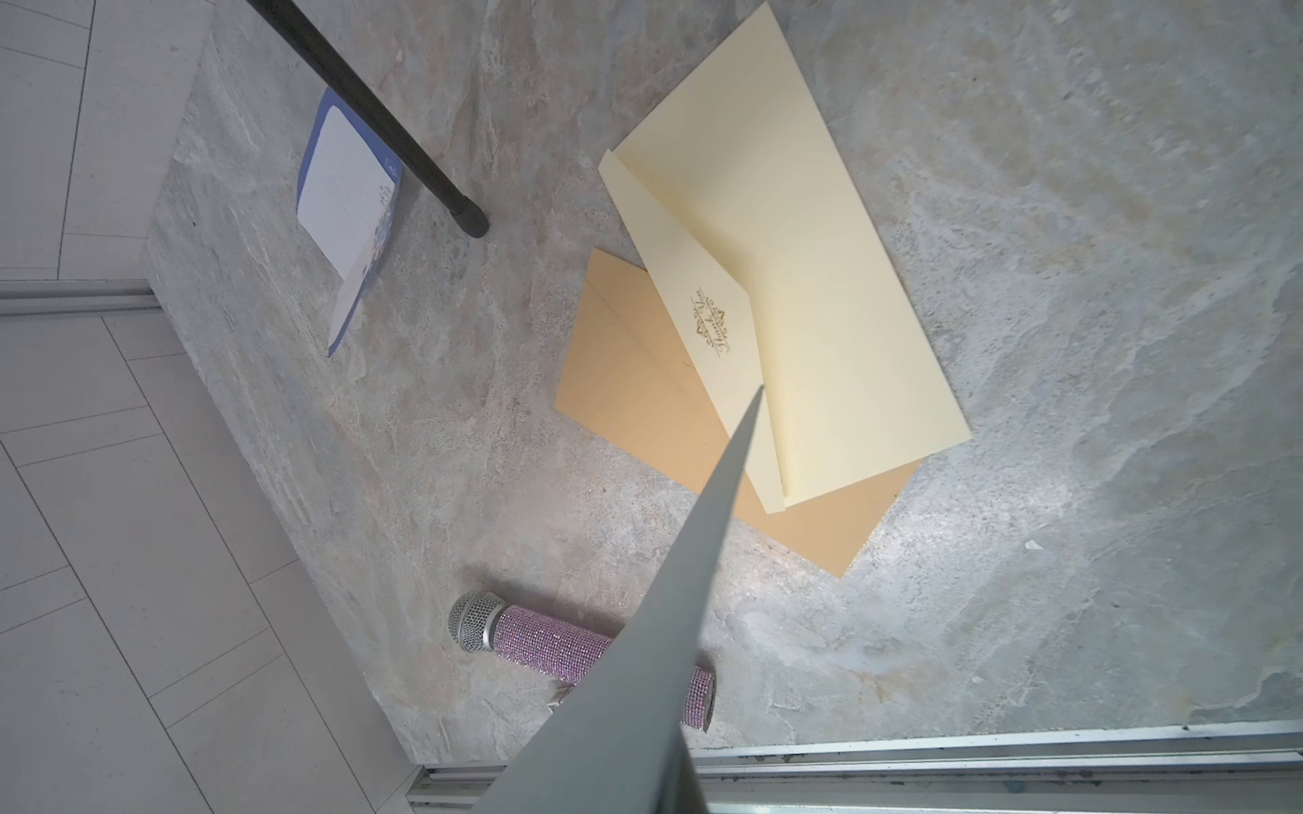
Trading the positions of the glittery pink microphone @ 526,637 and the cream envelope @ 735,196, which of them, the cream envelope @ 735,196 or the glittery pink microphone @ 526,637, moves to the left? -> the cream envelope
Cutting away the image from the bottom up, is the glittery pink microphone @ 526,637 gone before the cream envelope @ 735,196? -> yes
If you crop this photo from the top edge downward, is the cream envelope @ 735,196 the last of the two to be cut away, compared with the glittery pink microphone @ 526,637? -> no
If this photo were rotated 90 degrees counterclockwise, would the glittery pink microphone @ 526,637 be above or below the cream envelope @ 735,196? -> below
